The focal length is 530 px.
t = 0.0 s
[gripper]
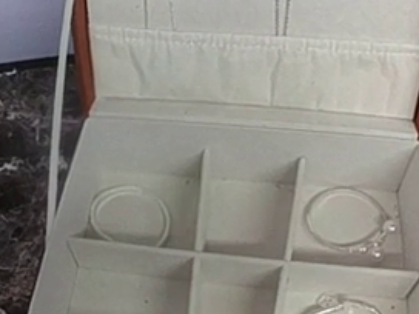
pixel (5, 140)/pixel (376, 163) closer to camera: pixel (376, 163)
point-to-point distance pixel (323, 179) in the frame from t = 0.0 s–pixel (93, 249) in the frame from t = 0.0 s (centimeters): 16.6
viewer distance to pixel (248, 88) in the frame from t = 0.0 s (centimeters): 34.4
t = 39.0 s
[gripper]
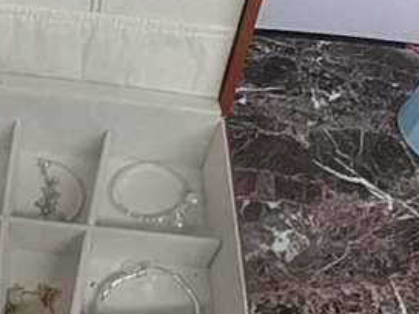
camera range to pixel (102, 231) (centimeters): 31.8
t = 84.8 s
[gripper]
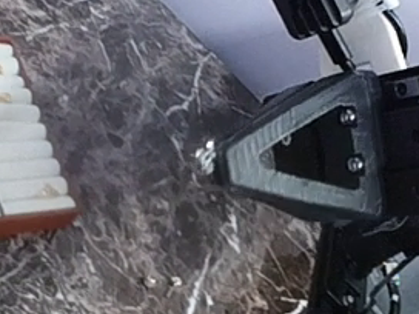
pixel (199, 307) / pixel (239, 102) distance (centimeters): 32.7
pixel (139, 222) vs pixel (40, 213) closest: pixel (40, 213)
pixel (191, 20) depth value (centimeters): 75.5
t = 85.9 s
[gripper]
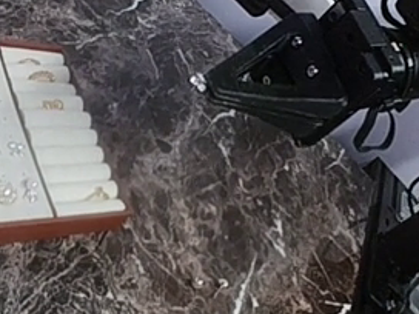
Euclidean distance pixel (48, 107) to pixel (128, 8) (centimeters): 23.9
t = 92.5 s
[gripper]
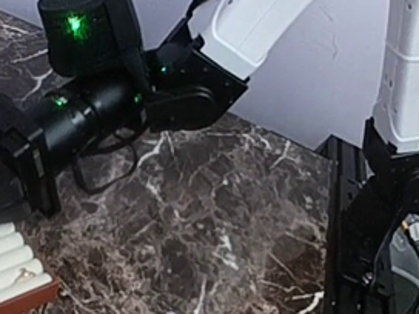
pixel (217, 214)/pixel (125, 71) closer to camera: pixel (125, 71)
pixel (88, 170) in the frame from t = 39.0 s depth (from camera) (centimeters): 37.9
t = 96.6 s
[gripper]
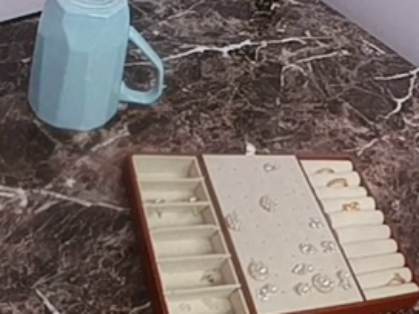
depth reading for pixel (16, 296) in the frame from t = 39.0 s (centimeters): 30.5
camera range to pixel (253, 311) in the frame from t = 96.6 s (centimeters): 33.6
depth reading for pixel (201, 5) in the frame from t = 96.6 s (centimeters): 67.0
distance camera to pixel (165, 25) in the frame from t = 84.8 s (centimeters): 64.2
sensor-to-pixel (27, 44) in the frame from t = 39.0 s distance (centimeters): 33.4
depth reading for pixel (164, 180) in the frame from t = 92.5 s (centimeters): 55.2
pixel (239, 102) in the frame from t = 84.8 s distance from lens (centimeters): 66.1
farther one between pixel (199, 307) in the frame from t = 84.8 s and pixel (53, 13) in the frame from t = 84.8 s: pixel (53, 13) in the frame from t = 84.8 s
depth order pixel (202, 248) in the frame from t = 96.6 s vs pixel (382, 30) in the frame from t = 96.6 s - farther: pixel (382, 30) in the frame from t = 96.6 s
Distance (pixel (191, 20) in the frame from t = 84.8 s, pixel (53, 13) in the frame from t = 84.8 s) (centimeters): 30.3
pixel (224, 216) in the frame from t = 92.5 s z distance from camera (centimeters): 54.2
